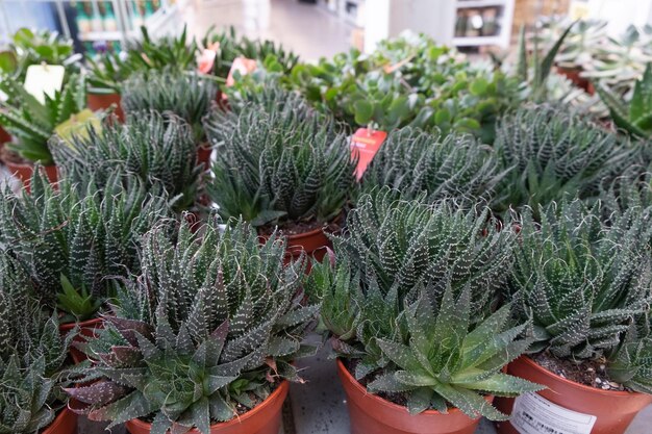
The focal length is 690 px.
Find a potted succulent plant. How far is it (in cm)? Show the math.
Location: (280, 171)
Edge pixels: (216, 108), (336, 225)
Apparent span = sqrt((336 - 216)^2 + (225 - 108)^2) = 168 px
Actual span: about 17.5 cm
Depth = focal length * actual span / apparent span = 690 * 17.5 / 168 = 71.9 cm
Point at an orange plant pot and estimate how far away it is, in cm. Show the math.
Location: (28, 171)
Edge pixels: (7, 168), (57, 176)
Apparent span = sqrt((57 - 7)^2 + (176 - 168)^2) = 51 px
Actual span: about 6.9 cm
Depth = focal length * actual span / apparent span = 690 * 6.9 / 51 = 93.4 cm
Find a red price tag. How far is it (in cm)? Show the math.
Location: (366, 148)
Edge pixels: (355, 175), (372, 130)
Apparent span = sqrt((372 - 355)^2 + (175 - 130)^2) = 48 px
Actual span: about 5.5 cm
Depth = focal length * actual span / apparent span = 690 * 5.5 / 48 = 79.1 cm
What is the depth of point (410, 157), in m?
0.70
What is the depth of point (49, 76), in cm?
94.9
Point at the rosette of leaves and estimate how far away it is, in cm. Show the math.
Location: (423, 304)
Edge pixels: (360, 202), (496, 418)
Apparent span = sqrt((496 - 360)^2 + (418 - 202)^2) = 255 px
Actual span: about 20.9 cm
Depth = focal length * actual span / apparent span = 690 * 20.9 / 255 = 56.6 cm
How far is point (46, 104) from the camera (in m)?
0.91
